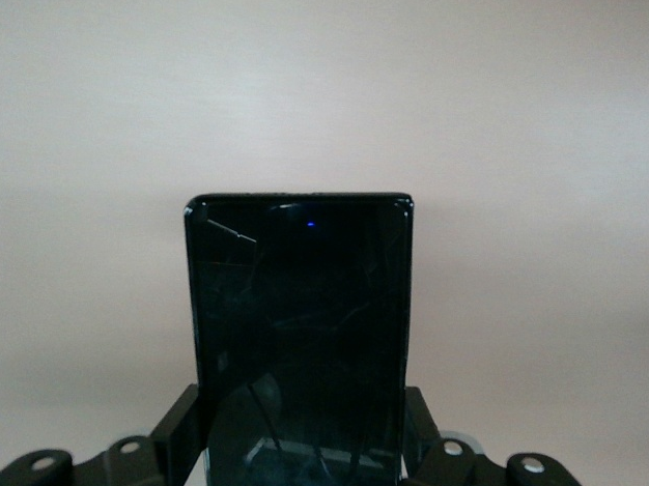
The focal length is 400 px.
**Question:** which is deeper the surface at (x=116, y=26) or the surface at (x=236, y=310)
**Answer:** the surface at (x=116, y=26)

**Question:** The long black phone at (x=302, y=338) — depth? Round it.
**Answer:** about 5 in

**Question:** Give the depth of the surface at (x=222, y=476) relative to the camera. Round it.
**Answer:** about 5 in

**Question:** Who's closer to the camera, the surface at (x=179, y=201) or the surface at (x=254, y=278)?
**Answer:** the surface at (x=254, y=278)

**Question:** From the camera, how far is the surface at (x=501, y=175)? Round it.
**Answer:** about 12 in

